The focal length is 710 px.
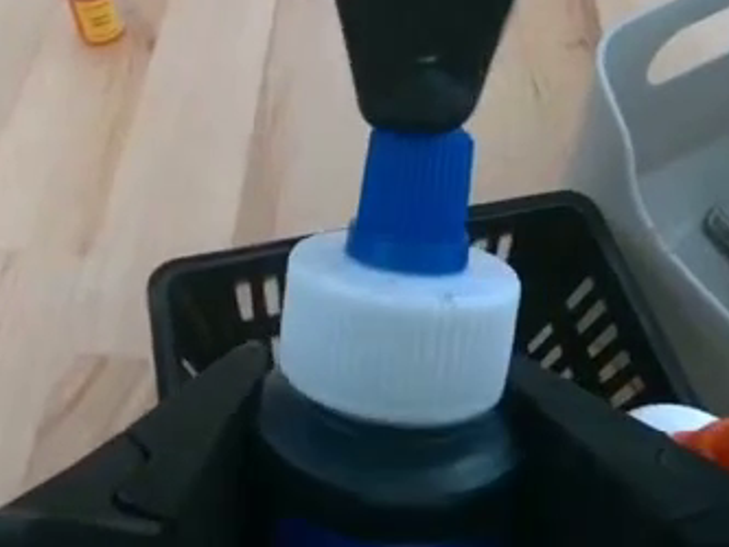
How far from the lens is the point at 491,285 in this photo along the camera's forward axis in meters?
0.077

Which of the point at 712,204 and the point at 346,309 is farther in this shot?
the point at 712,204

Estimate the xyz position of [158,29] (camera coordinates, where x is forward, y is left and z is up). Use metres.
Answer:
(0.286, 0.085, 0.101)

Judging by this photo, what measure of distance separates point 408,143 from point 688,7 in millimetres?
149

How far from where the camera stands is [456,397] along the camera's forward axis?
2.98 inches

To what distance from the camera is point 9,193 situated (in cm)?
23.9

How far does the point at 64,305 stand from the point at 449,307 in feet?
0.587

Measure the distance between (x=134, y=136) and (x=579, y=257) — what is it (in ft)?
0.536

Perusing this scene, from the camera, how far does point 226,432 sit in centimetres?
7.8

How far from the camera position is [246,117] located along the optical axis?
0.263m

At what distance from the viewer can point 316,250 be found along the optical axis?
81 millimetres

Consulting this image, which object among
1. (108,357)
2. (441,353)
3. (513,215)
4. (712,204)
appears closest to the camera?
(441,353)

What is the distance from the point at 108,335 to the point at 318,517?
15.7cm

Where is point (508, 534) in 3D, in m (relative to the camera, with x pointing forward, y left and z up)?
(0.085, -0.017, -0.031)

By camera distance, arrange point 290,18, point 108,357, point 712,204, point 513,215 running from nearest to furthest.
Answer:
point 513,215 → point 108,357 → point 712,204 → point 290,18

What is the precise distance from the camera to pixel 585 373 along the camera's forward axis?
185mm

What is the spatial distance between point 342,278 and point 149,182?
0.188 m

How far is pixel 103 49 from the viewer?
0.913 ft

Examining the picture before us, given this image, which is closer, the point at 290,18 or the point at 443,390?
the point at 443,390

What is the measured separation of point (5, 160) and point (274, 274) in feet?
0.467

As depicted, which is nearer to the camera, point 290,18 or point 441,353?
point 441,353

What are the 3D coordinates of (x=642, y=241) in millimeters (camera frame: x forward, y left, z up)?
(177, -67, 8)

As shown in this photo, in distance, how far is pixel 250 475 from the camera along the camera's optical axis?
8.6 cm
